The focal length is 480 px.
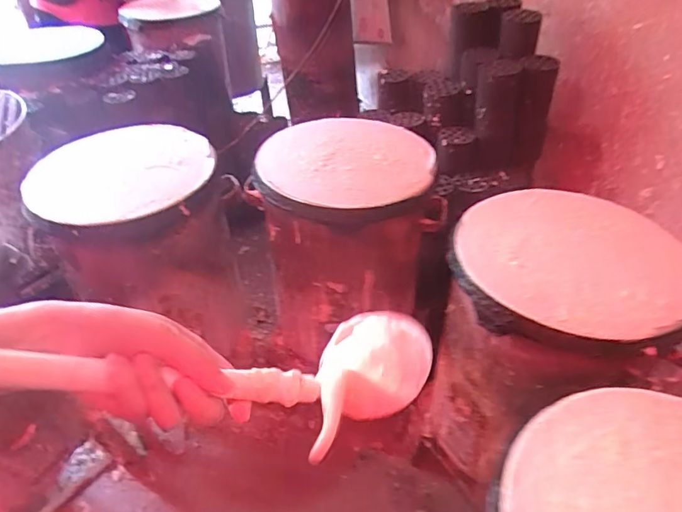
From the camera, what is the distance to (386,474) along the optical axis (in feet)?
4.301

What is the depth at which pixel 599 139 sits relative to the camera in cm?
140.6

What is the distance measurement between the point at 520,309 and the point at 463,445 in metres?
0.395

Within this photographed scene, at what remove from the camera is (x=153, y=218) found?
3.033 feet

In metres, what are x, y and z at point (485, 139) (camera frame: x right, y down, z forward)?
(0.386, -0.311, 1.291)

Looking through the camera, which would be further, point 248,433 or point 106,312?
point 248,433

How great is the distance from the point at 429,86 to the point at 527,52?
0.263 m

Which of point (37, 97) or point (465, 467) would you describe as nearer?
point (465, 467)

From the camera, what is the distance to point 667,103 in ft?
3.986

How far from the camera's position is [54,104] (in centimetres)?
146.3

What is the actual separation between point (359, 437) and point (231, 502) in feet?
1.253

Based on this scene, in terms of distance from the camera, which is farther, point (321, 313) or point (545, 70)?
point (545, 70)

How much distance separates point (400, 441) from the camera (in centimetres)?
135.8

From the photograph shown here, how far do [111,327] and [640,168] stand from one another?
4.515ft

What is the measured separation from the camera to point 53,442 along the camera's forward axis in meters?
1.007

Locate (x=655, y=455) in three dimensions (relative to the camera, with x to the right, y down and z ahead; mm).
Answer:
(355, 225, 548)

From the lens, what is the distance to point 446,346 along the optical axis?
3.056ft

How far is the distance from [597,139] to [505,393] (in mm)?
951

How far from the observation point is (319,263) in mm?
1005

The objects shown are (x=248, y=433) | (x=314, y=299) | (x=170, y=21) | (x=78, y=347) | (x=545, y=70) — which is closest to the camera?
(x=78, y=347)

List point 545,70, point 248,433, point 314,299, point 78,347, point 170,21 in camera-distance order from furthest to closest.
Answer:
point 170,21 > point 248,433 > point 545,70 > point 314,299 > point 78,347

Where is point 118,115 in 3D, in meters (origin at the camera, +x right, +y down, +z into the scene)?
(-0.673, -0.424, 1.468)

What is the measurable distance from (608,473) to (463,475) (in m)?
0.810
